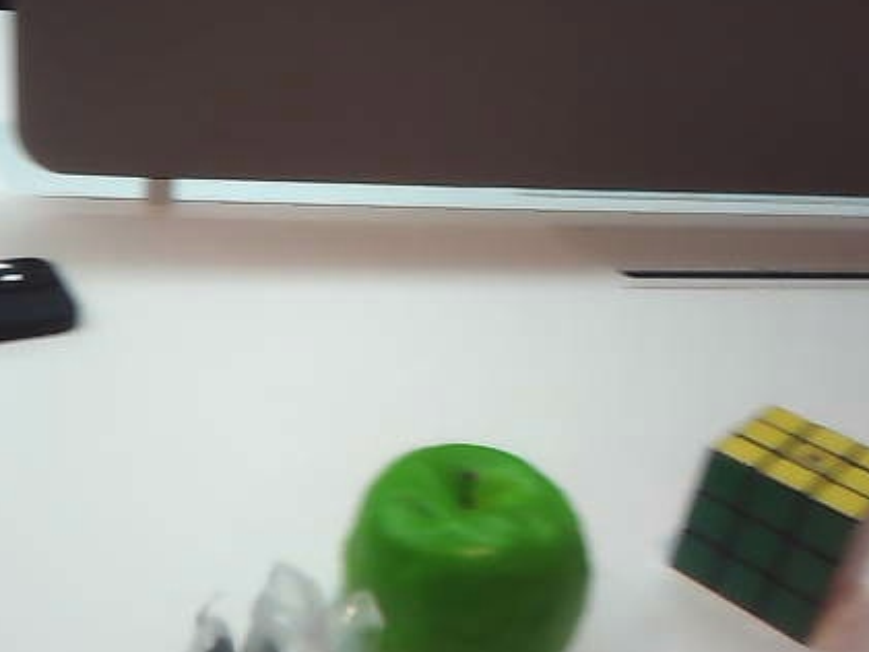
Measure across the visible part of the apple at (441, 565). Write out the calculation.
Real size ≈ 7.3 cm
Endpoints: (351, 532), (579, 617)
Apparent size = sqrt((579 - 351)^2 + (617 - 532)^2) = 243 px
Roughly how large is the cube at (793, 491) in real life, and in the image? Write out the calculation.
Real size ≈ 7.9 cm
Endpoints: (736, 604), (827, 428)
Apparent size = sqrt((827 - 736)^2 + (604 - 428)^2) = 198 px
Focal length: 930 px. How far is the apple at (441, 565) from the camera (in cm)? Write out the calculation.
Depth = focal length * real size / apparent size = 930 * 7.3 / 243 = 27.9 cm
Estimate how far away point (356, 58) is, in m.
0.668
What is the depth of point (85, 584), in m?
0.338
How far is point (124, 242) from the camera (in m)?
0.623
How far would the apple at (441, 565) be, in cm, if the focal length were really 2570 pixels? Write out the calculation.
Depth = focal length * real size / apparent size = 2570 * 7.3 / 243 = 77.2 cm
